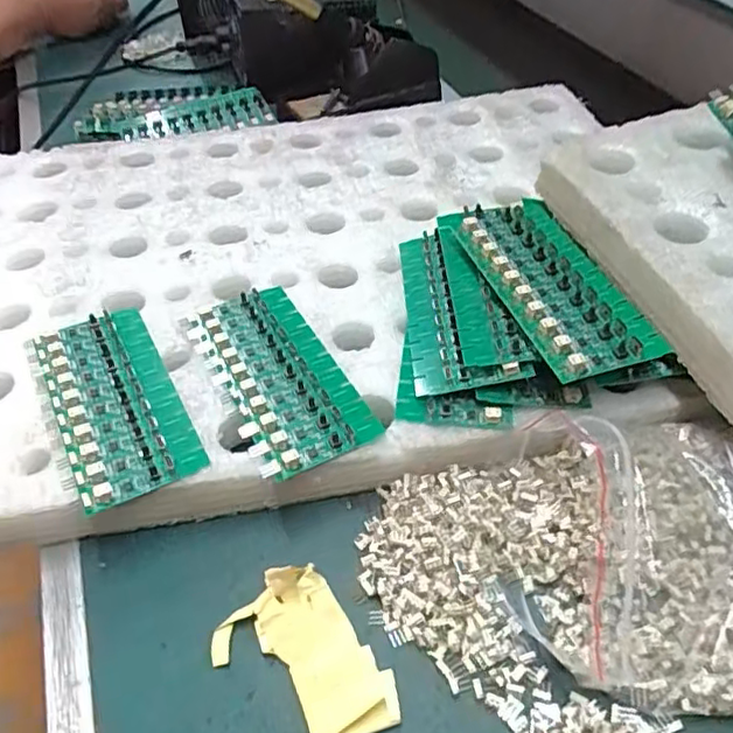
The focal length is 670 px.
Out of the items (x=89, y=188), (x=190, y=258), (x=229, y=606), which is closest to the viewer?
(x=229, y=606)

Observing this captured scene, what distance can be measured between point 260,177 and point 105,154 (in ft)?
0.474

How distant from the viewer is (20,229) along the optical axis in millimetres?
490

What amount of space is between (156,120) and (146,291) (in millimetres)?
269

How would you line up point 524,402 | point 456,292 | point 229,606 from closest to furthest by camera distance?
1. point 229,606
2. point 524,402
3. point 456,292

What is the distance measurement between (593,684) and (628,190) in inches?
10.29

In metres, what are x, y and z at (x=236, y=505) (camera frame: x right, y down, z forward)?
(-0.069, 0.074, 0.353)

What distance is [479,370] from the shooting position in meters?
0.354

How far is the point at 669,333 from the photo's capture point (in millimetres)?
349

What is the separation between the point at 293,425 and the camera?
350 mm

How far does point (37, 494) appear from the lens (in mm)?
327

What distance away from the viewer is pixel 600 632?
0.995 feet

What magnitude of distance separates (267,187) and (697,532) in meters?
0.376

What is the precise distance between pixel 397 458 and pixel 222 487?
91 millimetres

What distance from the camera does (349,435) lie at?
1.132 ft

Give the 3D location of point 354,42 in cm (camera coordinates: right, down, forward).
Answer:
(-1.2, -30.7, 63.4)

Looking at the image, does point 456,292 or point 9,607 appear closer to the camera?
point 456,292

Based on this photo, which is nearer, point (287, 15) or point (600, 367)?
point (600, 367)

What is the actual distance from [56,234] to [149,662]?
31.8 centimetres

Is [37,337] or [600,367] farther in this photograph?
[37,337]

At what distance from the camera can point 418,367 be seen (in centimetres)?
37.6

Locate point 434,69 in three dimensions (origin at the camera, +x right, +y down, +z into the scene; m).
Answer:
(0.065, -0.281, 0.632)

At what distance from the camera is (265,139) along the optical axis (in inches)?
22.50
